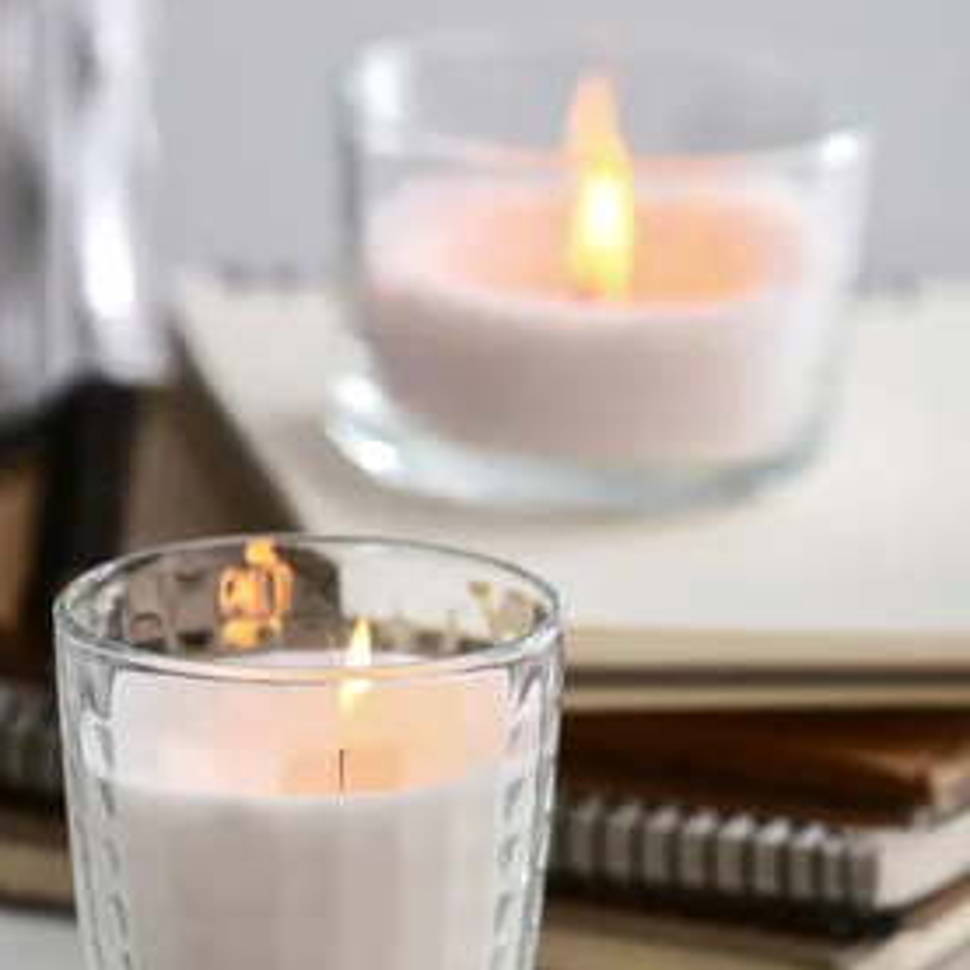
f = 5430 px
Q1. How long is the glass jar rim at pixel (597,54) physically?
A1. It's 98 mm long.

Q2. How long is the white wax at pixel (600,355) please?
A2. Maybe 81 mm.

Q3. Teleop here, how wide is the blurred glass candle jar so I can set the jaws?
A3. I'd say 88 mm.

